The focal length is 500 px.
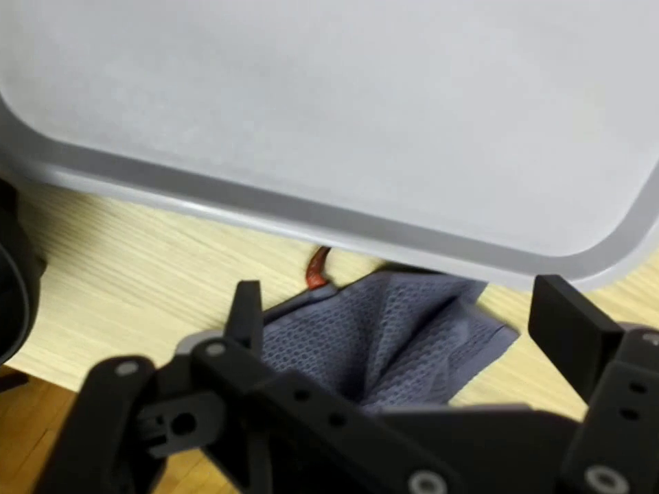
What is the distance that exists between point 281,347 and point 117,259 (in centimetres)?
12.0

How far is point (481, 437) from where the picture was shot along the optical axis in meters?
0.088

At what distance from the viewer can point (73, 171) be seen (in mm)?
268

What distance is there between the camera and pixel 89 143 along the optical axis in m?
0.276

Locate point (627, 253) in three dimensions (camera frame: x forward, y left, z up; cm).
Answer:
(31.9, -18.3, -0.4)

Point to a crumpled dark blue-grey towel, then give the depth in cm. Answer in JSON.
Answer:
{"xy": [379, 337], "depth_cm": 31.6}

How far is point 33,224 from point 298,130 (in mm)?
174

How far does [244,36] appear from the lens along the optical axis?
25.5 cm

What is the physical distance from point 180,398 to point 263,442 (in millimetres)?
20

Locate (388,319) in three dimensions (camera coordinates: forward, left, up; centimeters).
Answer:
(31.1, -3.6, -4.5)

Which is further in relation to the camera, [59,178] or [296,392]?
[59,178]

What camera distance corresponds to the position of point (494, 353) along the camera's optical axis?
362 mm

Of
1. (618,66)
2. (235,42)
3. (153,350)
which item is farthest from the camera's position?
(153,350)

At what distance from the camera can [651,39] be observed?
271 millimetres

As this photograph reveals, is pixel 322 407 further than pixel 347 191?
No

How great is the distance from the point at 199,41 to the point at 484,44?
0.148m

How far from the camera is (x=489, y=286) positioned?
1.126ft

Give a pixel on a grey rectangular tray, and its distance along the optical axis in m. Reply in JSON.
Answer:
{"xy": [338, 123], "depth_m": 0.280}

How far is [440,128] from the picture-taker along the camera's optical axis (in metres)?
0.286
